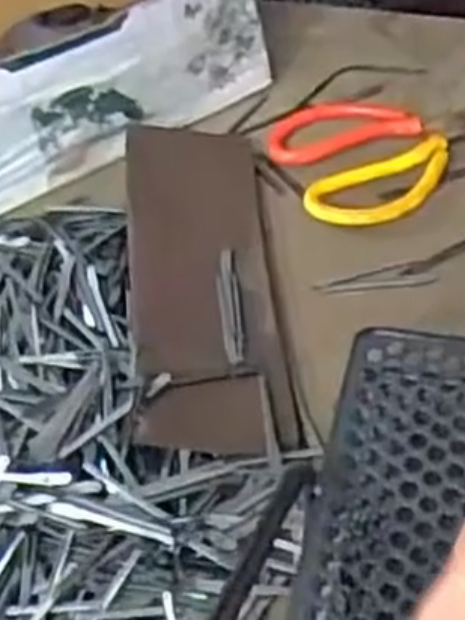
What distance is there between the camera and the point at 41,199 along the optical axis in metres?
0.719

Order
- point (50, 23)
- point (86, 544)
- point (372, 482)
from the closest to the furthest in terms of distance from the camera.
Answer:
point (372, 482), point (86, 544), point (50, 23)

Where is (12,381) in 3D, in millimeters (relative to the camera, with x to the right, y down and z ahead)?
(-123, 40, 563)

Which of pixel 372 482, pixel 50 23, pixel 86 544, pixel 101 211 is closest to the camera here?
pixel 372 482

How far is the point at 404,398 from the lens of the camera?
1.510ft

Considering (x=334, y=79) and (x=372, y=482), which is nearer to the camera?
(x=372, y=482)

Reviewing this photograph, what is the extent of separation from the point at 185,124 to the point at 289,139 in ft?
0.286

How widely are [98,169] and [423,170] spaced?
23.1 cm

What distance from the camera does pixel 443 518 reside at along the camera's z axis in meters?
0.423

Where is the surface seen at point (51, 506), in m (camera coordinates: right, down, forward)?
(-0.090, 0.098, 0.504)

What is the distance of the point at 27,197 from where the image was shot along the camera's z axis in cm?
71.4

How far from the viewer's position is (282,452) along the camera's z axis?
1.738ft

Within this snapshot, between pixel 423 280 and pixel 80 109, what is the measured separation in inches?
10.14

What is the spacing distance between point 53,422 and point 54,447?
0.052ft

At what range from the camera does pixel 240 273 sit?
2.025 ft

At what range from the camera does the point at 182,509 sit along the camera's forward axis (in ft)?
1.668

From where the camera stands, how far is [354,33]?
0.767m

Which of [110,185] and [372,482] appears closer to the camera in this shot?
[372,482]

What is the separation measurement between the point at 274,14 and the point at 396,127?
0.198 meters

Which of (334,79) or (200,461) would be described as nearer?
(200,461)

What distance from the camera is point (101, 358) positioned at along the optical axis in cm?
57.1

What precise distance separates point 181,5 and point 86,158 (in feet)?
0.409

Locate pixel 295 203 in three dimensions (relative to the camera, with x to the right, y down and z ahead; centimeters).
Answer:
(4.1, -7.0, 66.8)
